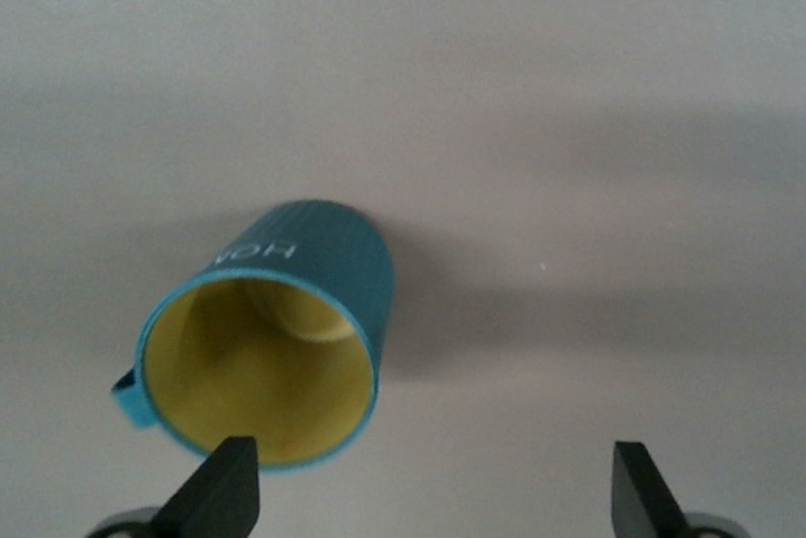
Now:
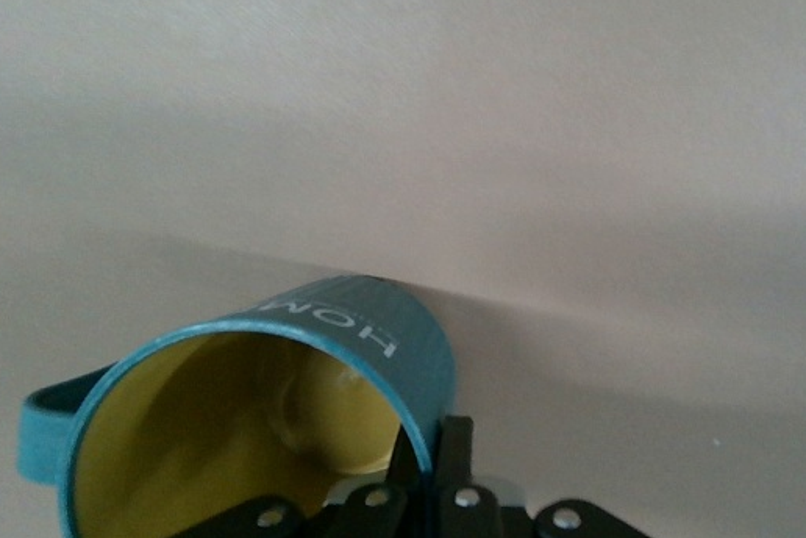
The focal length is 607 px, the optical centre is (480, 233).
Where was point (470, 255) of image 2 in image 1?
[332, 156]
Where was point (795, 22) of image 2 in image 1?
out of view
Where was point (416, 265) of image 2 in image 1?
[291, 170]
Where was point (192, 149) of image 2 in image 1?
[89, 105]
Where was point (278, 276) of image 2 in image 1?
[184, 197]
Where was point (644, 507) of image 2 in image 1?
[501, 326]
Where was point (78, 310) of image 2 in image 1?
[24, 253]
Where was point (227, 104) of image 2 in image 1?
[109, 63]
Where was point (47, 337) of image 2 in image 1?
[3, 279]
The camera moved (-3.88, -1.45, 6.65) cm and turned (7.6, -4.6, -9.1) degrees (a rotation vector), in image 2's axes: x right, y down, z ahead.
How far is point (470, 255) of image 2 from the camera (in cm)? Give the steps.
Match in image 1: (332, 156)
Lens distortion: small
Without the rotation = (332, 156) rotated by (-7.6, 4.6, 9.1) degrees = (391, 219)
Shift in x = 391 - 470 = -79 px
Pixels from centre = 391 - 480 = -89 px
Depth = (focal length · move right - pixels from centre · move ahead) / shift = (607 · (-3.88) - (-89) · 6.65) / (-79) = (-2355.16 - (-591.85)) / (-79) = -1763.31 / (-79) = 22.3 cm
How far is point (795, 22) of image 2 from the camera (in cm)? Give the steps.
Match in image 1: out of view, so can't triangulate
Depth ≈ 19.3 cm
